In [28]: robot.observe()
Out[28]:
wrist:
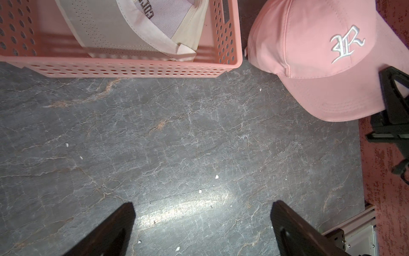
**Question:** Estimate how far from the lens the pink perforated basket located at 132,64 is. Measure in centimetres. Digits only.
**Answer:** 21.5

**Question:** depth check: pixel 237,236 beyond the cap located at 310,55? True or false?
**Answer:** true

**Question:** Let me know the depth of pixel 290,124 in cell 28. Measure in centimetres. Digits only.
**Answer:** 42.0

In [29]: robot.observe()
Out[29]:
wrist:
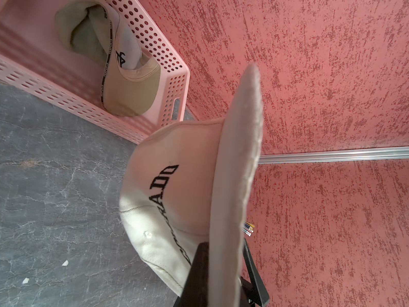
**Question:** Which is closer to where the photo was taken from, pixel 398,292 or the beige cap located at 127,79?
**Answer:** beige cap located at 127,79

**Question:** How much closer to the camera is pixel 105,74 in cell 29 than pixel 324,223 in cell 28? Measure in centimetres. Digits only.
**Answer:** 15.7

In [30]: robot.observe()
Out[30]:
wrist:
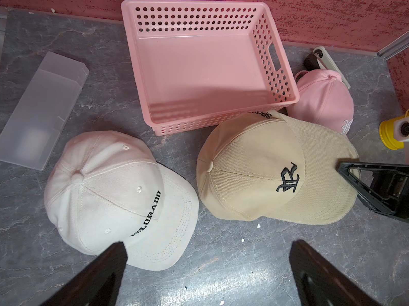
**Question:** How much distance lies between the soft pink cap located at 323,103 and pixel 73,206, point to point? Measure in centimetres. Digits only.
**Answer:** 49.5

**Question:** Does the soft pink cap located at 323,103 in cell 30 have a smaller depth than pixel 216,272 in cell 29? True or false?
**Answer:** false

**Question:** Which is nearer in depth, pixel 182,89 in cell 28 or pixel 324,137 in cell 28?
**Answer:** pixel 182,89 in cell 28

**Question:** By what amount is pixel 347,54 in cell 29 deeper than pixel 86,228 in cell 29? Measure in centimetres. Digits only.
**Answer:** 5.1

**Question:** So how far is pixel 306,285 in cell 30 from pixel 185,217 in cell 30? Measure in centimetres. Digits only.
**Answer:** 28.4

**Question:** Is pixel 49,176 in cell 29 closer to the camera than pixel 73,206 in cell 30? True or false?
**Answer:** false

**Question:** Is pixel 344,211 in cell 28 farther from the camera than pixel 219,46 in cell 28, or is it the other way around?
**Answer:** pixel 344,211 in cell 28

